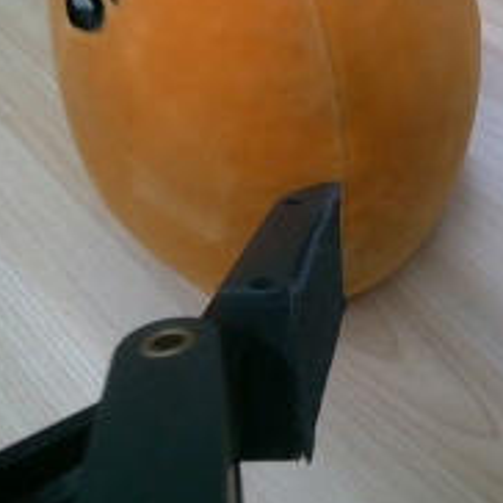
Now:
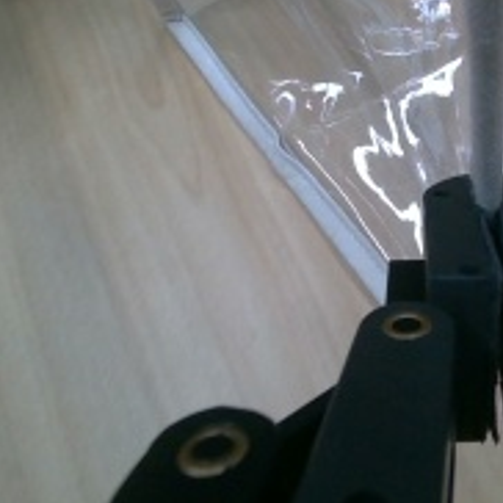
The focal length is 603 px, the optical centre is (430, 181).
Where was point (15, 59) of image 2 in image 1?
out of view
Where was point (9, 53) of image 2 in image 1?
out of view
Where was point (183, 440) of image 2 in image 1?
on the gripper
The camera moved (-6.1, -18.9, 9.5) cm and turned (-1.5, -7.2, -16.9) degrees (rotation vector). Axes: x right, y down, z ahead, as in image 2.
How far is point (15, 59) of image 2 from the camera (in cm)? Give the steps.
Match in image 1: out of view, so can't triangulate
Depth by eye ≈ 26.2 cm
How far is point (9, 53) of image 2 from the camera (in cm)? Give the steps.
Match in image 1: out of view, so can't triangulate
Depth by eye ≈ 26.4 cm
